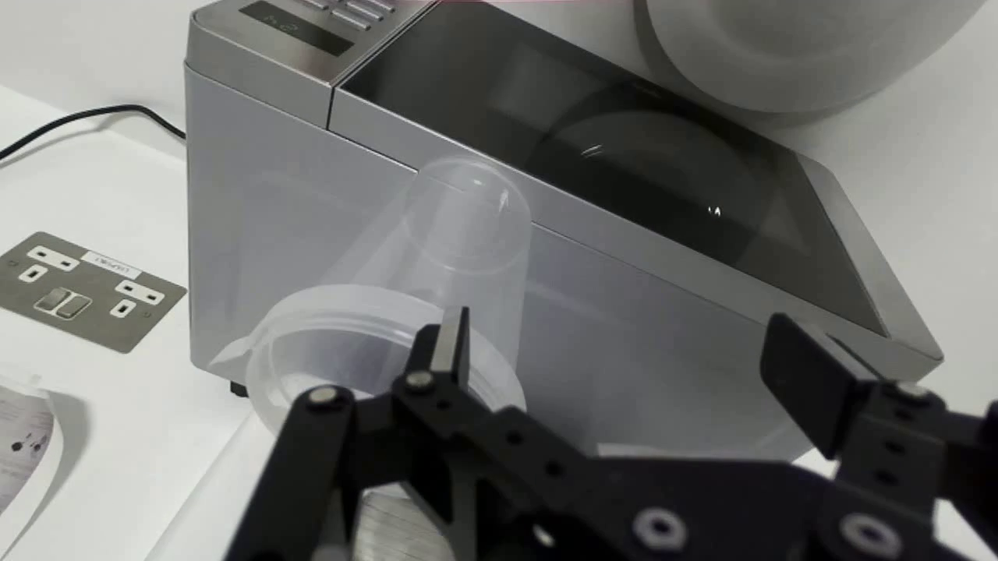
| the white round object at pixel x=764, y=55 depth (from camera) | 43 cm |
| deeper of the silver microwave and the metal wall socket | The metal wall socket |
